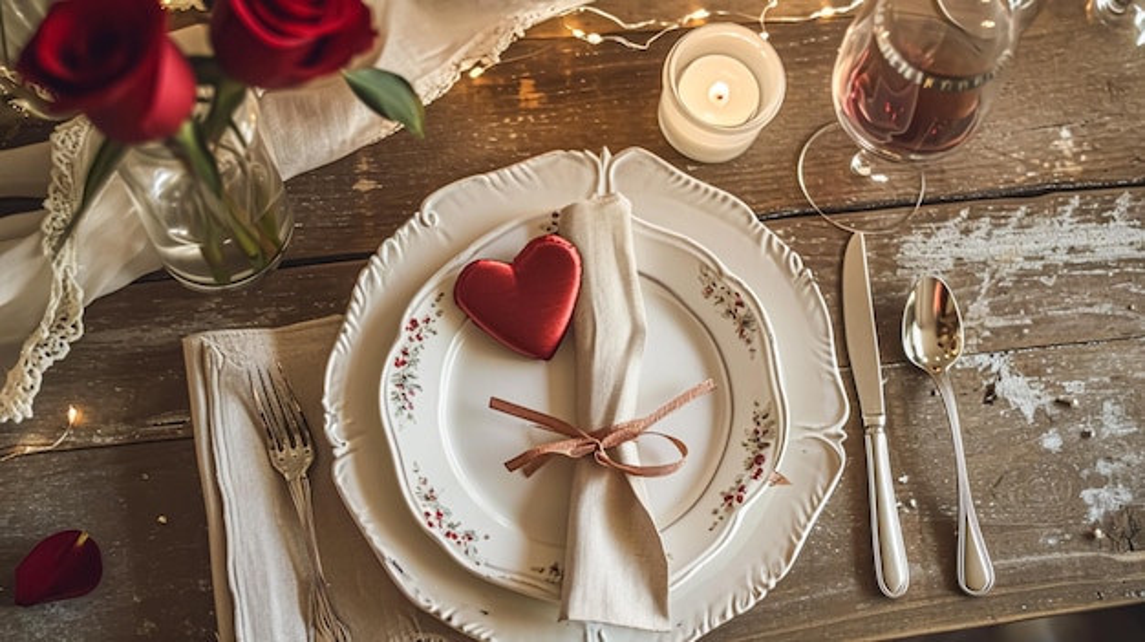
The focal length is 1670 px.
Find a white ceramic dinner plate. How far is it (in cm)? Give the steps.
Position in the image: (485, 439)
Opposite edges: (390, 450), (778, 377)
Apparent size = √((778 − 390)² + (450 − 377)²) = 395 px
Real size ≈ 24.0 cm
Distance from the camera = focal length × real size ÷ apparent size = 1670 × 24.0 ÷ 395 = 101.5 cm
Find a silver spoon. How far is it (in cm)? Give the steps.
Position in the image: (939, 357)
Opposite edges: (924, 277), (979, 595)
Apparent size = √((979 − 924)² + (595 − 277)²) = 323 px
Real size ≈ 20.8 cm
Distance from the camera = focal length × real size ÷ apparent size = 1670 × 20.8 ÷ 323 = 107.5 cm
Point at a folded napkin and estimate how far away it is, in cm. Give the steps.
Position in the image: (608, 401)
Opposite edges: (604, 196), (619, 624)
Apparent size = √((619 − 604)² + (624 − 196)²) = 428 px
Real size ≈ 25.3 cm
Distance from the camera = focal length × real size ÷ apparent size = 1670 × 25.3 ÷ 428 = 98.7 cm
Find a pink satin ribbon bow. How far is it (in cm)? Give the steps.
Position in the image: (599, 436)
Opposite edges: (505, 463), (714, 388)
Apparent size = √((714 − 505)² + (463 − 388)²) = 222 px
Real size ≈ 13.1 cm
Distance from the camera = focal length × real size ÷ apparent size = 1670 × 13.1 ÷ 222 = 98.5 cm
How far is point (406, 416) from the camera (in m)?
1.00
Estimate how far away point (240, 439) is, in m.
1.01
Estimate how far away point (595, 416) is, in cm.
99.7
